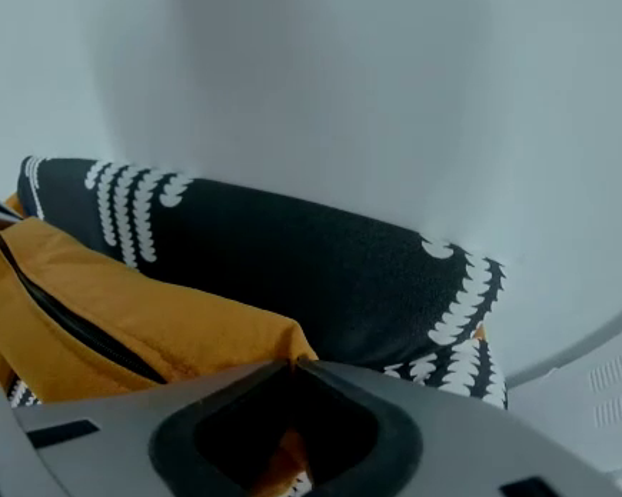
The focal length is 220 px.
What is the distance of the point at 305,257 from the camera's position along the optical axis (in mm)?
273

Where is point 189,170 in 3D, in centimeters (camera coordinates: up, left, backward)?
(12.4, 18.9, -29.6)

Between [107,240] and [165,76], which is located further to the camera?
[107,240]

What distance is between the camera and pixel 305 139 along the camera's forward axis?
0.751 feet

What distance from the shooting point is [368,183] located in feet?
0.81

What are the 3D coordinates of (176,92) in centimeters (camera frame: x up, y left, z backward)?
(20.7, 17.1, -21.3)

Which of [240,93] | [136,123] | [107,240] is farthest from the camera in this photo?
[107,240]

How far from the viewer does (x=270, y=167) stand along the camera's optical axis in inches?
10.39

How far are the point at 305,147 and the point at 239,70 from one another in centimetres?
11.4

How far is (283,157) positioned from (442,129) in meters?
0.18

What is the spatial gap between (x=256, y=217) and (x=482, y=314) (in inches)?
12.96

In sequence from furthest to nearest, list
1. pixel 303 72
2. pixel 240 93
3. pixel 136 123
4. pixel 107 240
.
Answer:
1. pixel 107 240
2. pixel 136 123
3. pixel 240 93
4. pixel 303 72

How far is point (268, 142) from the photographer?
0.24 meters

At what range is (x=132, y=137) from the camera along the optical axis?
0.28 metres

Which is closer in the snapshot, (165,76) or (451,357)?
(165,76)

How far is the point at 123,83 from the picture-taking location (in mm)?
208

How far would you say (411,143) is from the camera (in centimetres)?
20.1

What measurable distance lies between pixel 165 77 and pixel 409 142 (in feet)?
1.02

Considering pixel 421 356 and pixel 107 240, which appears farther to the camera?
pixel 107 240

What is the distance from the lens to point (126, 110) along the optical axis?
0.24 meters

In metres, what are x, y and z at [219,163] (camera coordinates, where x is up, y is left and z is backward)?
(0.121, 0.128, -0.276)

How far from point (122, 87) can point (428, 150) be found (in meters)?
0.43

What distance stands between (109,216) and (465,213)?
59.3 centimetres
